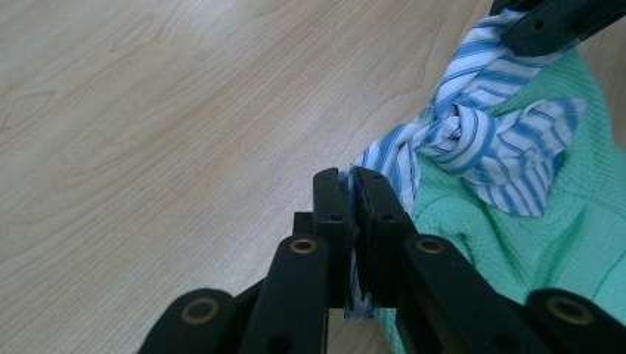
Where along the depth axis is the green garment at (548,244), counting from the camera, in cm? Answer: 14.6
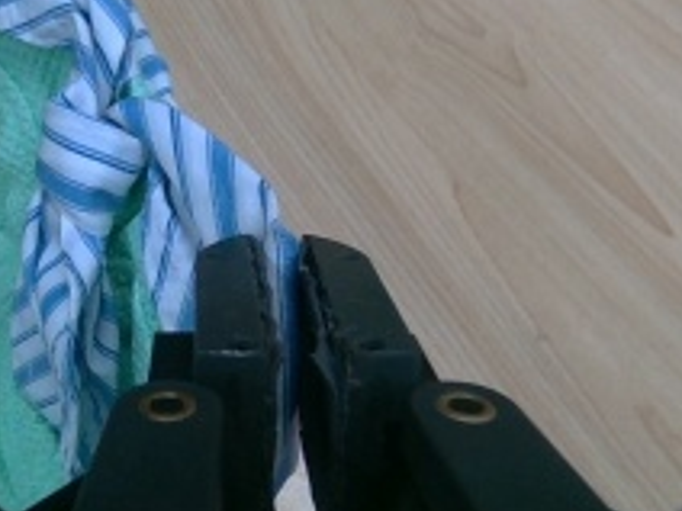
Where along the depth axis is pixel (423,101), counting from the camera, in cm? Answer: 25.8
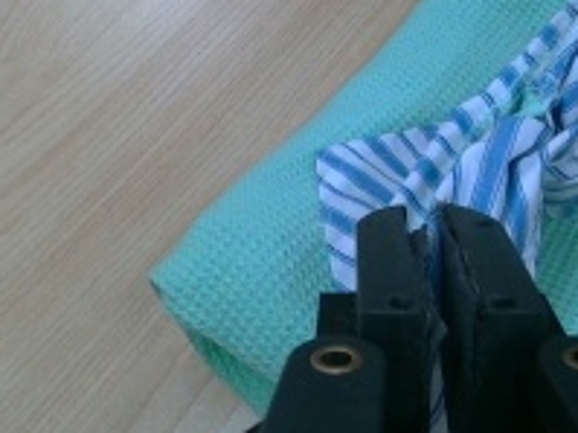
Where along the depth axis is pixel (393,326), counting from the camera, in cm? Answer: 7.6
